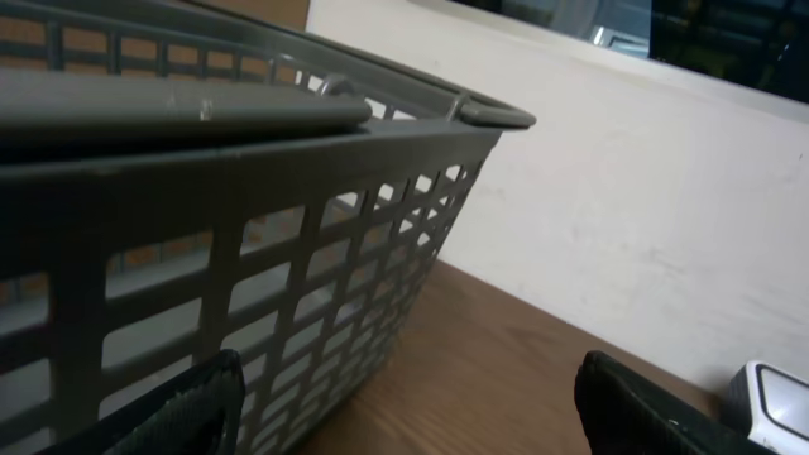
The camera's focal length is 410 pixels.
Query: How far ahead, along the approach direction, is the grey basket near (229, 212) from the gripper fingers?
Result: Approx. 0.8 inches.
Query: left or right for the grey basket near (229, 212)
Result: Pretty sure it's left.
